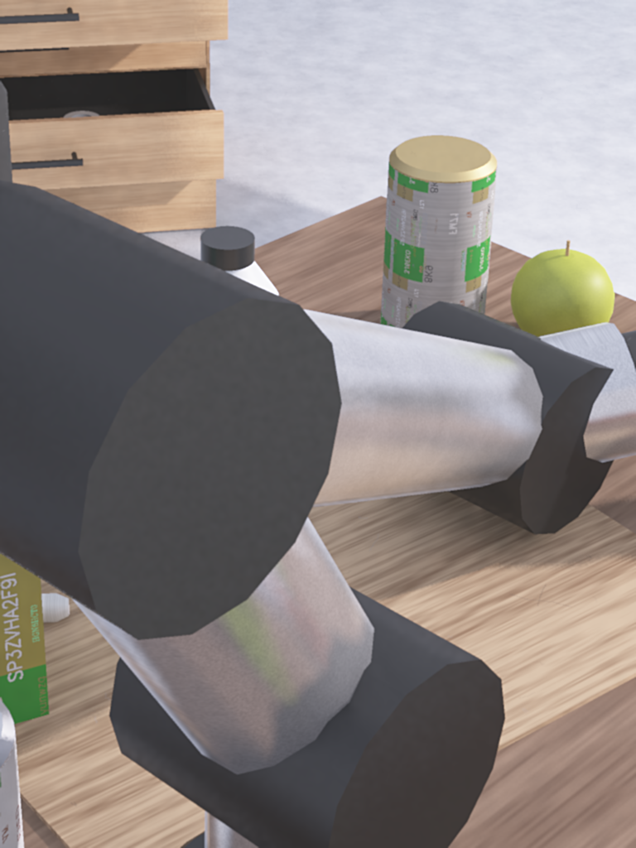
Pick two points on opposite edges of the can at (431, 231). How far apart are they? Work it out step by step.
True size ≈ 6.5 cm
Edges: (385, 229), (491, 235)
Size in the image = √((491 - 385)² + (235 - 229)²) = 106 px
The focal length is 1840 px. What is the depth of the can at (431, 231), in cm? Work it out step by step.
Distance = focal length · true size / size in the image = 1840 · 6.5 / 106 = 112.8 cm
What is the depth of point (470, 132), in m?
3.20
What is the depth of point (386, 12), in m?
3.73
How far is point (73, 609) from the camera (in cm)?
91.5
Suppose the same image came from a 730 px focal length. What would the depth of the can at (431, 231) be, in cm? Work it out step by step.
Distance = focal length · true size / size in the image = 730 · 6.5 / 106 = 44.8 cm
